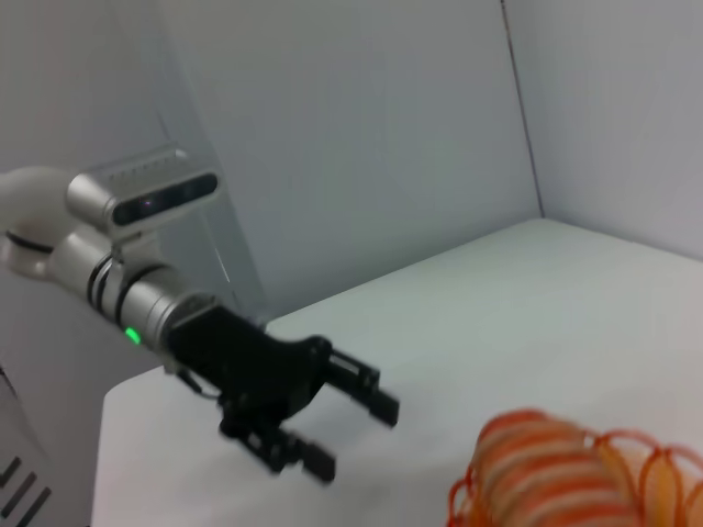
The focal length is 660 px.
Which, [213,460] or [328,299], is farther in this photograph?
[328,299]

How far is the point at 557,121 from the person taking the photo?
0.832 m

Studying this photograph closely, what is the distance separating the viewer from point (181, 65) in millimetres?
781

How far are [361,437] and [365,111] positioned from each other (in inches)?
17.95

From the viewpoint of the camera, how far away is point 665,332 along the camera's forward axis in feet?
1.825

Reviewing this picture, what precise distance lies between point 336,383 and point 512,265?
409 millimetres

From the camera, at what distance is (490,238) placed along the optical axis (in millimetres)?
895

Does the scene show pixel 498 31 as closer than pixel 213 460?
No

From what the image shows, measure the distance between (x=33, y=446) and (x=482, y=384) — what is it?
1194 millimetres

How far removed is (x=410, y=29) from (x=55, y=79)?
21.26 inches

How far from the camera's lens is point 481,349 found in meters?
0.617

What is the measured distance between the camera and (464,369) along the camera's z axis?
591mm

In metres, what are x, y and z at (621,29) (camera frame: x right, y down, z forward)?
(0.262, -0.237, 0.672)

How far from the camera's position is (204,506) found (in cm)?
51.3

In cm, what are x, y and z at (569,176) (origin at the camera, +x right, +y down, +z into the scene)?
(26.7, -11.3, 84.7)

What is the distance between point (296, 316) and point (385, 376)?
0.774ft

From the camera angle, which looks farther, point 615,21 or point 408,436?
point 615,21

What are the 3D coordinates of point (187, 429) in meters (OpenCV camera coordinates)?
(-0.163, 0.157, 0.637)

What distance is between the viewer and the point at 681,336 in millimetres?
544

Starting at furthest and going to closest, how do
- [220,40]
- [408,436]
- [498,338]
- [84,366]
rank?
[84,366] > [220,40] > [498,338] > [408,436]

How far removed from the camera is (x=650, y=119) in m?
0.674

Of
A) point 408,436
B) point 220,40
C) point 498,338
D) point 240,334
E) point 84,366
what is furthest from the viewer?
point 84,366

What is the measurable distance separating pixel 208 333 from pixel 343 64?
0.499 metres
